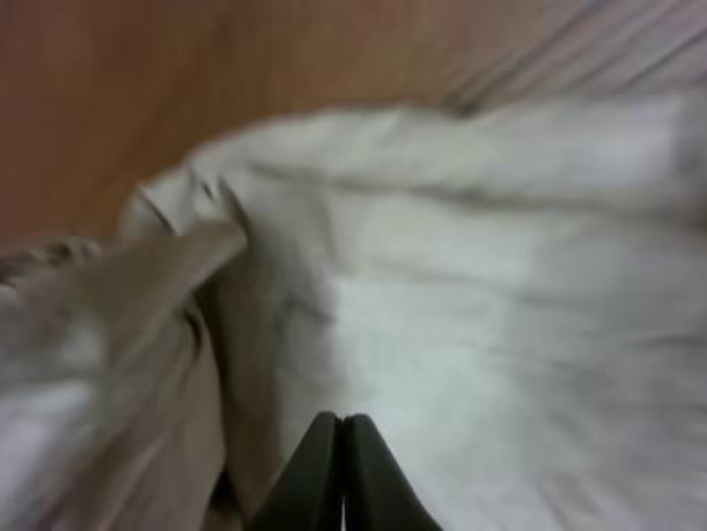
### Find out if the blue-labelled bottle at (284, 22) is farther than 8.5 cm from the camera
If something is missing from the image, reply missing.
missing

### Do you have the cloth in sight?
yes

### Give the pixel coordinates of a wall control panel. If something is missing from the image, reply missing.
missing

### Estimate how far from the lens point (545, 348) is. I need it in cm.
18.4 cm

